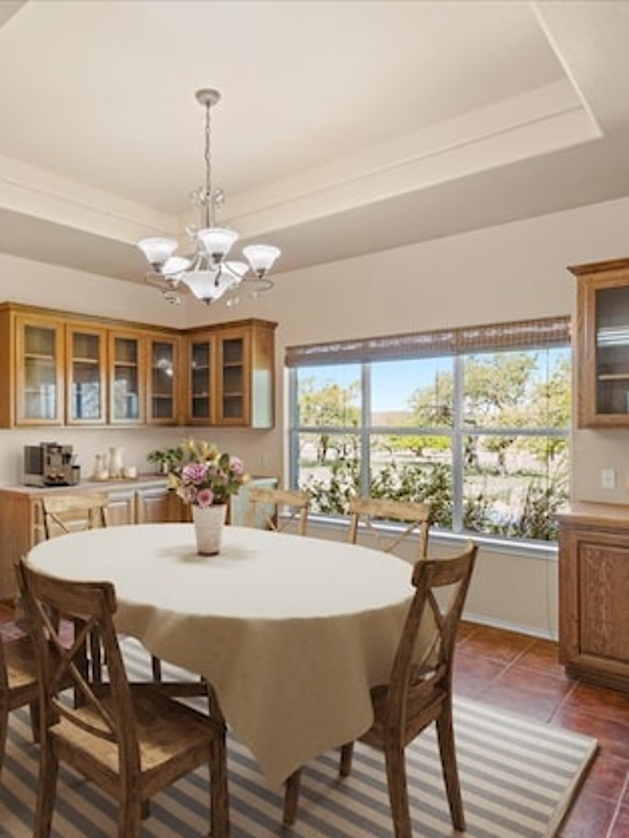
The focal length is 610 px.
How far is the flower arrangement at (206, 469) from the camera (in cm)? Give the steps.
Edges: (165, 473), (246, 473)
Physical span: about 34.5 cm
Span in the image = 246 - 165 = 81 px
Distance = focal length * physical span / span in the image = 610 * 34.5 / 81 = 259.8 cm
